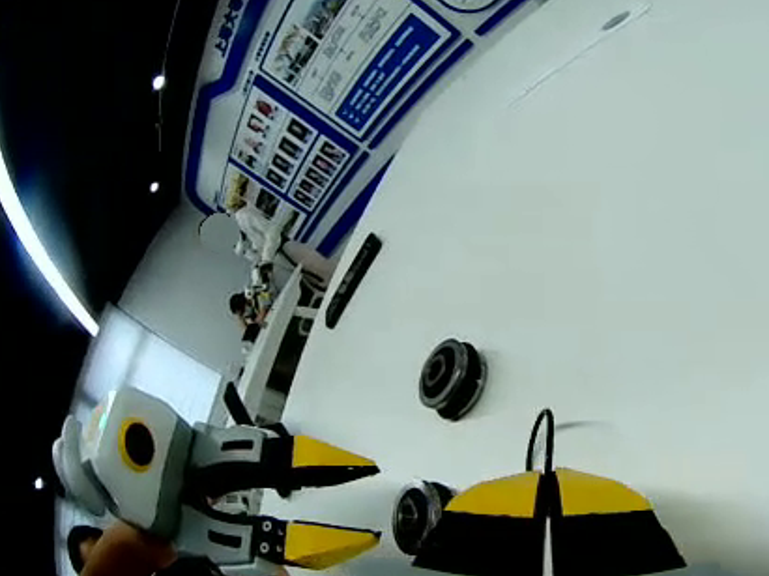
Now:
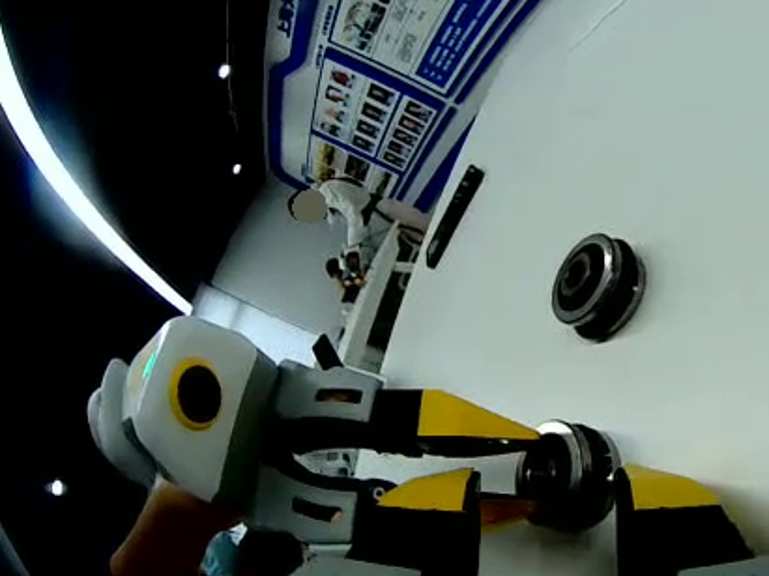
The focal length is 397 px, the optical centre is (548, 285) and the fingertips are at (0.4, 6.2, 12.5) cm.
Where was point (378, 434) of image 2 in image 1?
[266, 473]
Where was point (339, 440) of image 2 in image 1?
[240, 482]
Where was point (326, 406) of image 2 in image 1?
[228, 454]
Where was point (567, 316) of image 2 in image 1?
[428, 402]
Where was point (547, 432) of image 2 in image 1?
[411, 487]
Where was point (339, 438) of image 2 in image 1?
[240, 481]
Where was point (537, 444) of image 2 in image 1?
[405, 494]
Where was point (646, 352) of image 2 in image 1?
[482, 432]
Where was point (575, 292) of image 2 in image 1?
[434, 384]
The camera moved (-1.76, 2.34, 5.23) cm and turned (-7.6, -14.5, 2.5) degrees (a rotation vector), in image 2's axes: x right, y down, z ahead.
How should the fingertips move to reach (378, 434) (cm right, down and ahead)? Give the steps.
Same point in image 1: (266, 473)
Lens distortion: too large to triangulate
Depth by eye ≈ 13.9 cm
Right of the camera ≈ -6.7 cm
Down from the camera ≈ 5.9 cm
Offset = (right, down, depth) − fingertips = (-6.7, 5.9, 13.9) − (0.4, 6.2, 12.5) = (-7.1, -0.3, 1.4) cm
Between the fingers? no
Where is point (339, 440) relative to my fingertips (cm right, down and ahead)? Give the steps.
Same point in image 1: (240, 482)
Lens distortion: too large to triangulate
Depth by eye ≈ 14.6 cm
Right of the camera ≈ -9.1 cm
Down from the camera ≈ 6.7 cm
Offset = (right, down, depth) − fingertips = (-9.1, 6.7, 14.6) − (0.4, 6.2, 12.5) = (-9.5, 0.5, 2.1) cm
Between the fingers? no
